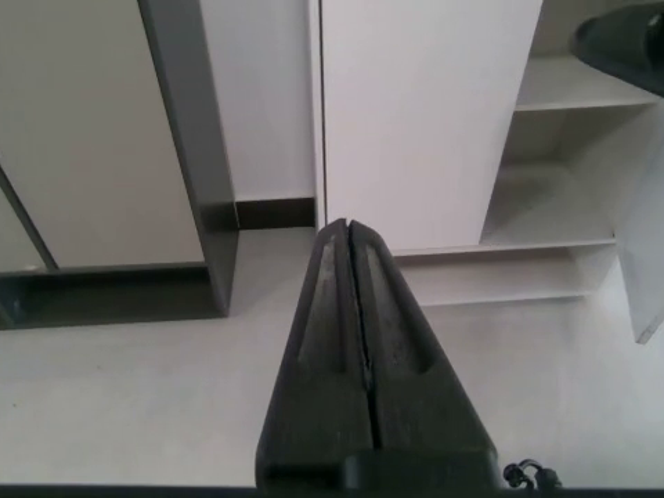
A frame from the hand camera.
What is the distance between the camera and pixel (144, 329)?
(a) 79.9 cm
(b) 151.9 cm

(a)

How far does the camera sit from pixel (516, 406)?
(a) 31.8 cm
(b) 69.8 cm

(b)

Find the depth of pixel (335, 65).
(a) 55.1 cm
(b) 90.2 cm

(a)

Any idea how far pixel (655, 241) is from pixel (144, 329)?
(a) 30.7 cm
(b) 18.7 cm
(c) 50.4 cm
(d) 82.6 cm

(d)

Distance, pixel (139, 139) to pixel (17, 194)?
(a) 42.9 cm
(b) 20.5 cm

(b)

